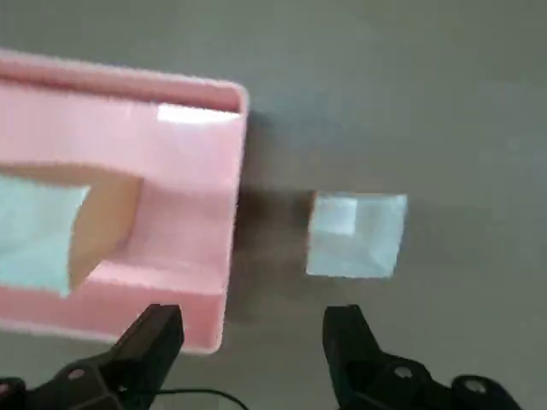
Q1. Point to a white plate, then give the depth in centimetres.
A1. can't see any white plate

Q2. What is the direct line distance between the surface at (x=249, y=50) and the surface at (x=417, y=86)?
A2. approx. 18.5 cm

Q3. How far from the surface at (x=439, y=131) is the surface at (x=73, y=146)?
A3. approx. 40.9 cm

